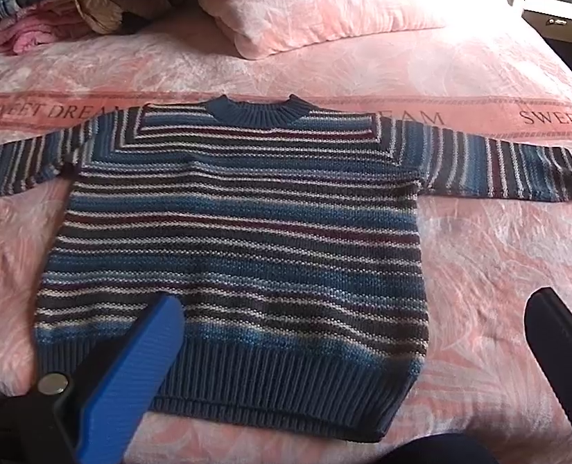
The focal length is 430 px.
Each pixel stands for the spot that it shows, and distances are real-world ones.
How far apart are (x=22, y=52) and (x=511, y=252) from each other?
1.294m

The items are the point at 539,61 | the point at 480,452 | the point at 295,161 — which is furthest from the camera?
the point at 539,61

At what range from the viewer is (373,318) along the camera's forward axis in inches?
18.34

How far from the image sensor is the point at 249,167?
0.640m

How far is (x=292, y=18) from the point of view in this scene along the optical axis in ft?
2.709

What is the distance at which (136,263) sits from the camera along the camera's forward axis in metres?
0.527

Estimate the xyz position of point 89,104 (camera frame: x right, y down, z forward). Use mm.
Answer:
(-410, -241, 778)

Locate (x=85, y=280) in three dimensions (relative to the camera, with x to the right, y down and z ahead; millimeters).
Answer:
(-260, 69, 506)

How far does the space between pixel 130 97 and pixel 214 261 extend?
1.503 feet

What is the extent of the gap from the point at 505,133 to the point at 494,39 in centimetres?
45.7

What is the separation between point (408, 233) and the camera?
1.768 feet

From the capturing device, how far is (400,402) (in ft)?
1.243

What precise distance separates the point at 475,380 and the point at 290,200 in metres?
0.339

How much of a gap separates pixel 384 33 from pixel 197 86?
1.612ft

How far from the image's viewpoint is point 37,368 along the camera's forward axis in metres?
0.419

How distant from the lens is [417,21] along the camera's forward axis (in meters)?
0.951

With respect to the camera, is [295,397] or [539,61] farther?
[539,61]

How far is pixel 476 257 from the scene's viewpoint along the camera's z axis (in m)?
0.521

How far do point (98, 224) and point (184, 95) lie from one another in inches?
13.62

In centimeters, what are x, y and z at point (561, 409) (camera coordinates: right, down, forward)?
(28.8, 21.0, 36.8)

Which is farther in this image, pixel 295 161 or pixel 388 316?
pixel 295 161

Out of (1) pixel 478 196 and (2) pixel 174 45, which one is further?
(2) pixel 174 45

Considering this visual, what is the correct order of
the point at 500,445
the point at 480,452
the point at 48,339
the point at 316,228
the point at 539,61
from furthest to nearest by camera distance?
the point at 539,61 → the point at 316,228 → the point at 48,339 → the point at 500,445 → the point at 480,452
